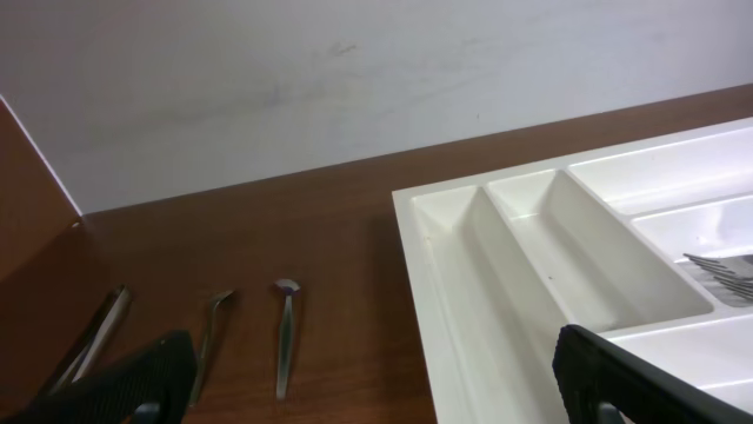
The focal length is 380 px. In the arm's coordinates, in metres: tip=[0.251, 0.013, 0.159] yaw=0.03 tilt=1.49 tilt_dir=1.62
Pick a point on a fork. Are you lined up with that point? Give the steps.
Fork: pixel (733, 266)
Spot straight below the gripper: below the image
Gap right in the image ~ 0.256 m
Gap up in the image ~ 0.172 m
Image right, in the arm's axes = (cos(yaw), sin(yaw)) = (cos(0.03), sin(0.03)) = (1.000, 0.030)
Image up, in the arm's axes = (-sin(yaw), cos(yaw)) = (-0.030, 1.000)
Move = gap right * image right + gap up * image up = 0.256 * (1.000, 0.030) + 0.172 * (-0.030, 1.000) = (0.251, 0.180) m
Goal = tip + move = (0.251, 0.013) + (0.251, 0.180) = (0.502, 0.193) m
Length of the move = sqrt(0.251**2 + 0.180**2) = 0.309 m
Lined up (within 0.02 m)? 0.309 >= 0.02, so no
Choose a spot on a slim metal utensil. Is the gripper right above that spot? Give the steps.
Slim metal utensil: pixel (288, 286)
Spot straight below the gripper: below the image
Gap right in the image ~ -0.124 m
Gap up in the image ~ 0.230 m
Image right, in the arm's axes = (cos(yaw), sin(yaw)) = (cos(0.03), sin(0.03)) = (1.000, 0.030)
Image up, in the arm's axes = (-sin(yaw), cos(yaw)) = (-0.030, 1.000)
Move = gap right * image right + gap up * image up = -0.124 * (1.000, 0.030) + 0.230 * (-0.030, 1.000) = (-0.131, 0.226) m
Goal = tip + move = (0.251, 0.013) + (-0.131, 0.226) = (0.120, 0.239) m
Length of the move = sqrt((-0.131)**2 + 0.226**2) = 0.261 m
Lined up (within 0.02 m)? 0.261 >= 0.02, so no
